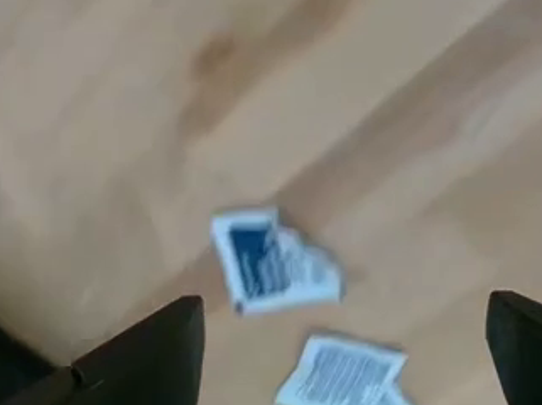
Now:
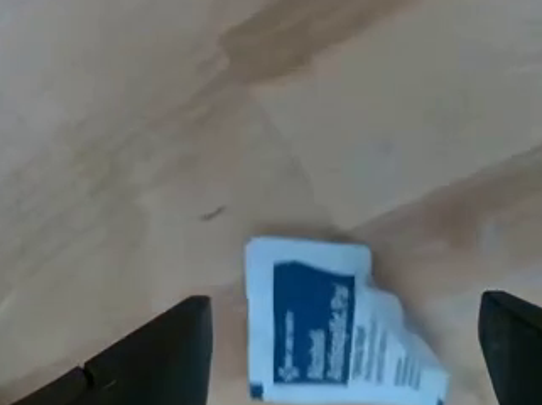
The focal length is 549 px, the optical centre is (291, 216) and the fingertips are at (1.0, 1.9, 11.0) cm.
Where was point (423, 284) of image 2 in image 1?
[310, 220]
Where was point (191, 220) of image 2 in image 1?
[178, 215]
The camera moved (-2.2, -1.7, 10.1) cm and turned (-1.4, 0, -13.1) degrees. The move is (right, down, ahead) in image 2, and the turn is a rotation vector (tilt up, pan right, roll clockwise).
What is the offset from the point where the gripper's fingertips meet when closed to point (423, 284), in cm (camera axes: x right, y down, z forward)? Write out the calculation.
Same point in image 1: (310, 220)
Lens distortion: small
Without the rotation = (310, 220) rotated by (1.4, 0, 13.1) degrees = (310, 211)
Shift in x = 310 - 423 = -113 px
Pixels from centre = 310 - 291 = 19 px
Depth = (focal length * move right - pixels from centre * move ahead) / shift = (549 * (-2.2) - 19 * 10.1) / (-113) = (-1207.8 - 191.9) / (-113) = -1399.7 / (-113) = 12.4 cm
Right of the camera = (x - centre x) * depth / focal length = (423 - 291) * 12.4 / 549 = 3.0 cm
Down from the camera = (y - centre y) * depth / focal length = (284 - 216) * 12.4 / 549 = 1.5 cm
Offset = (right, down, depth) - fingertips = (3.0, 1.5, 12.4) - (1.0, 1.9, 11.0) = (2.0, -0.4, 1.4) cm
Between the fingers? maybe
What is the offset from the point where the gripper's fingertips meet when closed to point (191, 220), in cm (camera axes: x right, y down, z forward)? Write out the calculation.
Same point in image 1: (178, 215)
Lens distortion: small
Without the rotation = (178, 215) rotated by (1.4, 0, 13.1) degrees = (183, 176)
Shift in y = 176 - 220 = -44 px
Pixels from centre = 176 - 216 = -40 px
Depth = (focal length * move down - pixels from centre * move ahead) / shift = (549 * (-1.7) - (-40) * 10.1) / (-44) = (-933.3 - (-404)) / (-44) = -529.3 / (-44) = 12.0 cm
Right of the camera = (x - centre x) * depth / focal length = (191 - 291) * 12.0 / 549 = -2.2 cm
Down from the camera = (y - centre y) * depth / focal length = (220 - 216) * 12.0 / 549 = 0.1 cm
Offset = (right, down, depth) - fingertips = (-2.2, 0.1, 12.0) - (1.0, 1.9, 11.0) = (-3.2, -1.8, 1.0) cm
Between the fingers? no
